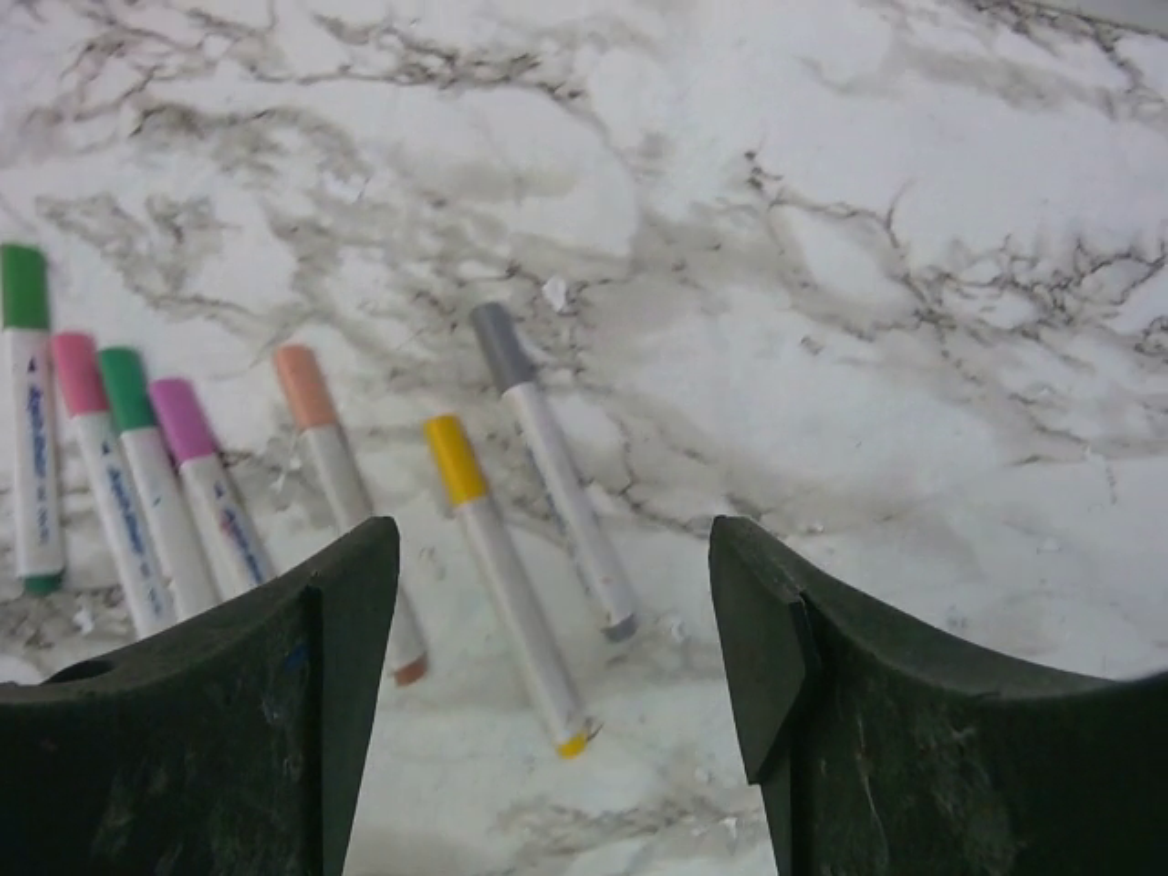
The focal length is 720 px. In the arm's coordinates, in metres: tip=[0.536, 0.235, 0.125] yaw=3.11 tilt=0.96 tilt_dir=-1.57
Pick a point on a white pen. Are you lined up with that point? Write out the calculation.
White pen: pixel (139, 573)
Going straight down, the gripper lands at: (575, 518)
Gap right in the image ≈ -0.150 m
Gap up in the image ≈ -0.018 m
Image right, in the arm's axes = (cos(yaw), sin(yaw)) = (cos(3.11), sin(3.11)) = (-1.000, 0.032)
Image up, in the arm's axes = (-sin(yaw), cos(yaw)) = (-0.032, -1.000)
Move = gap right × image right + gap up × image up = -0.150 × (-1.000, 0.032) + (-0.018) × (-0.032, -1.000) = (0.151, 0.013) m
Target = tip + move = (0.536, 0.235) + (0.151, 0.013) = (0.687, 0.248) m
Distance to move = √(0.151² + 0.013²) = 0.152 m
Lined up (within 0.02 m)? 0.152 ≥ 0.02, so no
